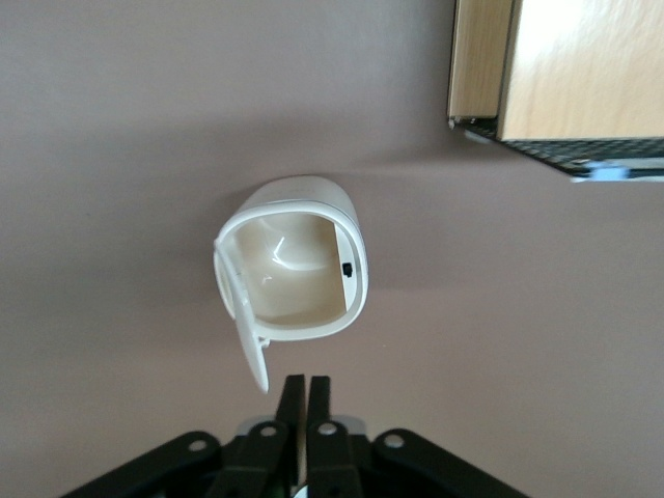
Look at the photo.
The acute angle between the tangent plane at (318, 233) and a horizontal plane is 9°.
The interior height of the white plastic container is 14.1 cm.
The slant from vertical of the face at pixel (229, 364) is 90°.
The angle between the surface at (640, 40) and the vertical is 84°.
